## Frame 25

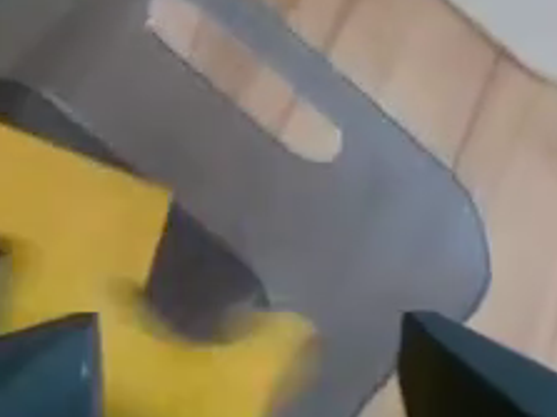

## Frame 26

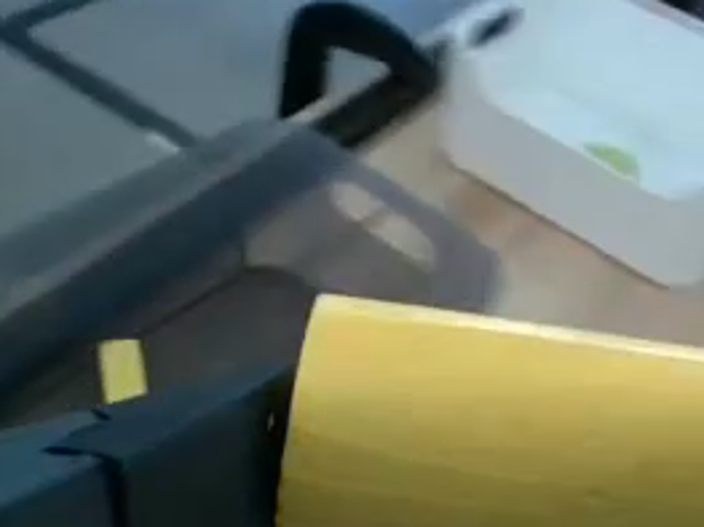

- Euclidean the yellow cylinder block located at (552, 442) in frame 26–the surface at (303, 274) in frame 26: 0.35 m.
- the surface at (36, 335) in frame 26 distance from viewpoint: 0.37 m.
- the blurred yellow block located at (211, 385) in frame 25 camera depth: 0.18 m.
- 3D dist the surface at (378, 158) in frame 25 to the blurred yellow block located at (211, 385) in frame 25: 0.13 m.
